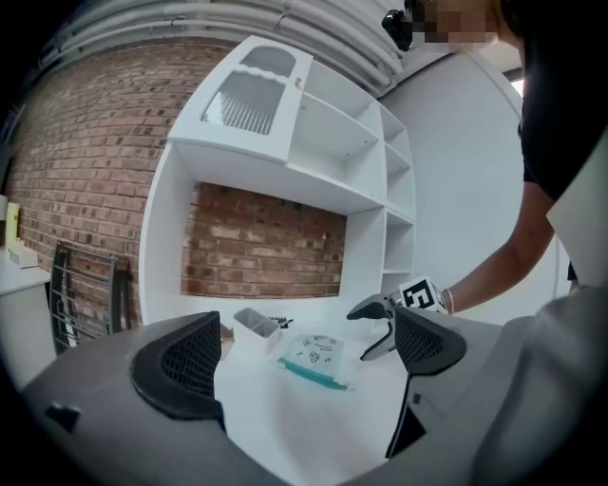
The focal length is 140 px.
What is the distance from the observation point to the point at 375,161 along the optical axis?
1.820 ft

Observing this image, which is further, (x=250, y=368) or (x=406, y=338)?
(x=250, y=368)

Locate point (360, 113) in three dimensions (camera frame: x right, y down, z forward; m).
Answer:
(0.304, -0.753, 0.647)

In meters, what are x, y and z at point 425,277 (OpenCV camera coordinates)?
(0.209, 0.064, 0.213)

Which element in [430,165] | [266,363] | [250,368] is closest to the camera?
[250,368]

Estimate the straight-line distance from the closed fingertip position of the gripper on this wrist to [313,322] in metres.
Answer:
0.524

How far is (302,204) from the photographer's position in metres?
0.706

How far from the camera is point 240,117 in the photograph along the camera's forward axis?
27.6cm

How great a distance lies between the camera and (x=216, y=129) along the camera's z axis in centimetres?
24.8

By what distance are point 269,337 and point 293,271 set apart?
37.0cm

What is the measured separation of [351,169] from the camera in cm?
69.5

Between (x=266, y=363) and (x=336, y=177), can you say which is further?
(x=336, y=177)

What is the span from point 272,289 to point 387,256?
25.29 inches

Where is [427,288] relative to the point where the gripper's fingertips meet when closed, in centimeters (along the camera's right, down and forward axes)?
(19.5, 2.6, 9.0)

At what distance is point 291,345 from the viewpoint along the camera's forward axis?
33.0 cm

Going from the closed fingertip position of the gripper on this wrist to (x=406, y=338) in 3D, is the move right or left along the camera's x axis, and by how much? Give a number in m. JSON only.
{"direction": "right", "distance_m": 0.067}

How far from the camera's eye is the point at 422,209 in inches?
24.52

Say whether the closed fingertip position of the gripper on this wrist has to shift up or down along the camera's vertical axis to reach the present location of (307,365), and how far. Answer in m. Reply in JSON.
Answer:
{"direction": "down", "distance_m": 0.236}

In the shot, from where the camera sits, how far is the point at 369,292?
53.9 centimetres

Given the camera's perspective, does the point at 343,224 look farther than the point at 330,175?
Yes

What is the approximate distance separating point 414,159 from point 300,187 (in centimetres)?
73.4

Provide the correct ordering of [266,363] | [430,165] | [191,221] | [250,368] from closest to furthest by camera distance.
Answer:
[250,368], [266,363], [191,221], [430,165]

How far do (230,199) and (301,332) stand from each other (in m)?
0.594

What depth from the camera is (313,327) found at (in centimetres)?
50.5

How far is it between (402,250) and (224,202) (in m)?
0.881

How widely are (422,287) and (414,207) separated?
62.4cm

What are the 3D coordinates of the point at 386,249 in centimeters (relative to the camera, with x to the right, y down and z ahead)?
(44.9, 4.2, 77.2)
